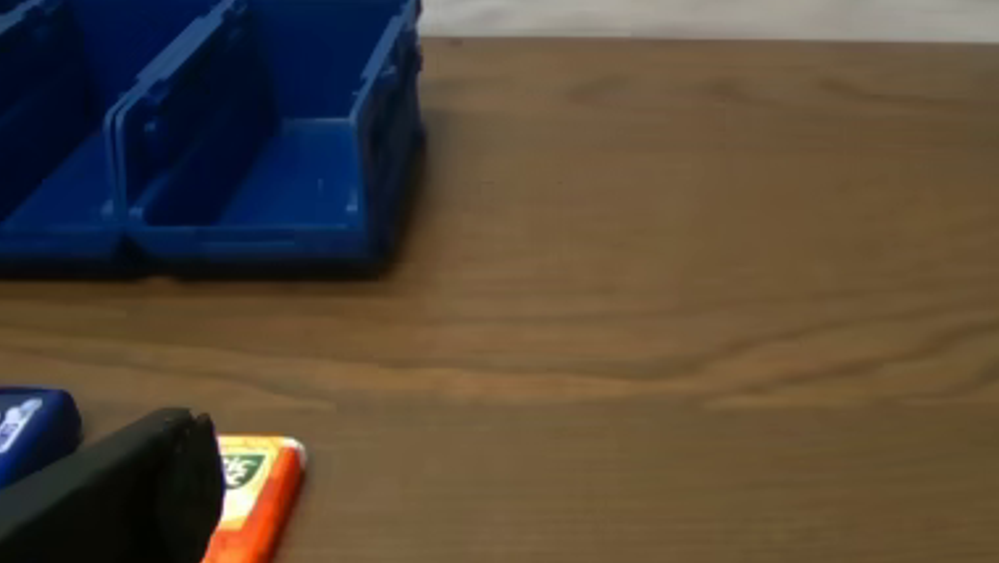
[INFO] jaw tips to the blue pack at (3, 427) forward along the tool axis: 0.12 m
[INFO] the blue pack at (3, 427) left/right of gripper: left
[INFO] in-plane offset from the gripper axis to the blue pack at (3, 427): left: 0.20 m, then down: 0.13 m
